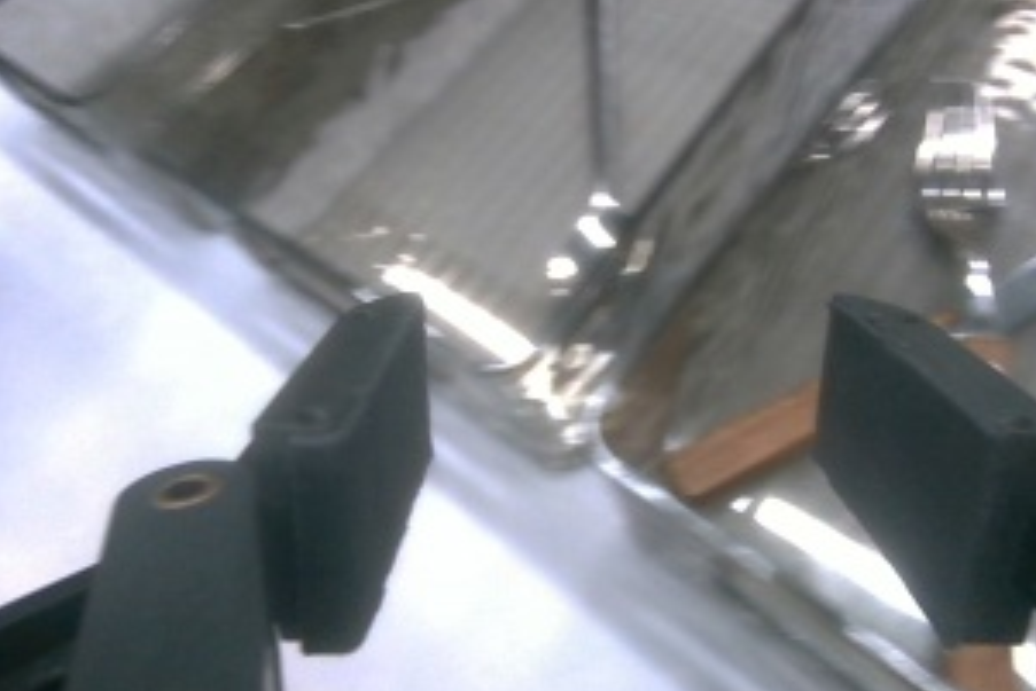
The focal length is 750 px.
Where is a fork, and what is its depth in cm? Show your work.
Location: (955, 173)
Endpoints: (922, 212), (1004, 201)
Size in the image = √((1004 − 922)² + (212 − 201)²) = 83 px
Actual size ≈ 2.6 cm
Distance = focal length × actual size ÷ size in the image = 750 × 2.6 ÷ 83 = 23.5 cm
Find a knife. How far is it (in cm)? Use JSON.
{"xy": [758, 441], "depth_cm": 20.6}
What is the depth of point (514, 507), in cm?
22.6
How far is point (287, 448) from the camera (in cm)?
6.6
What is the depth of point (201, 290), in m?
0.293
